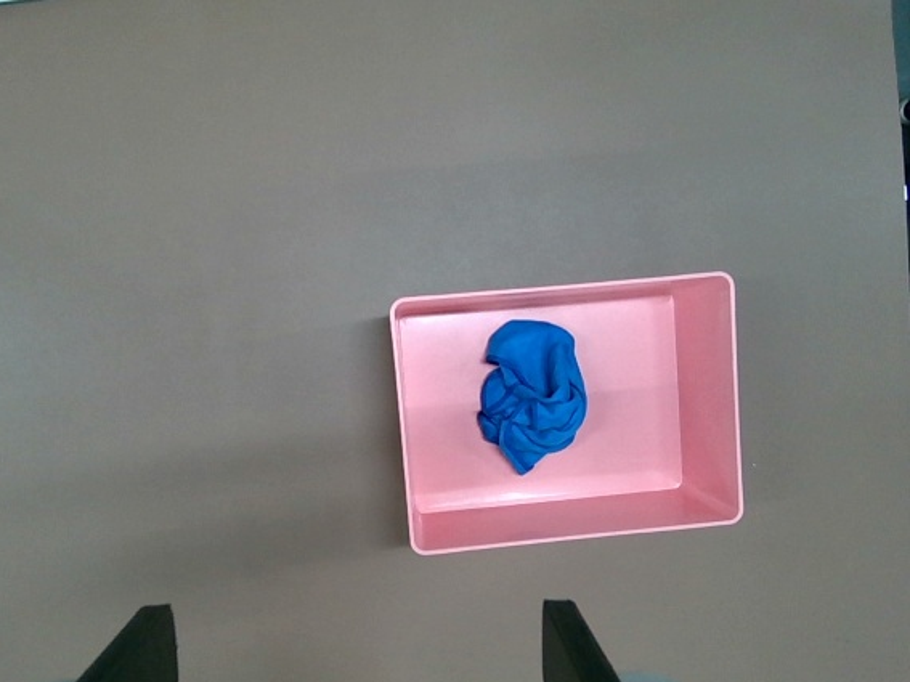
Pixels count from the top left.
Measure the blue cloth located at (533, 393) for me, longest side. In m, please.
0.157
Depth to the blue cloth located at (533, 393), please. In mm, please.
632
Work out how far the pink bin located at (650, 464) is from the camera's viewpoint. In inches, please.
26.7
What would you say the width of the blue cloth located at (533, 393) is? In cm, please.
10.8
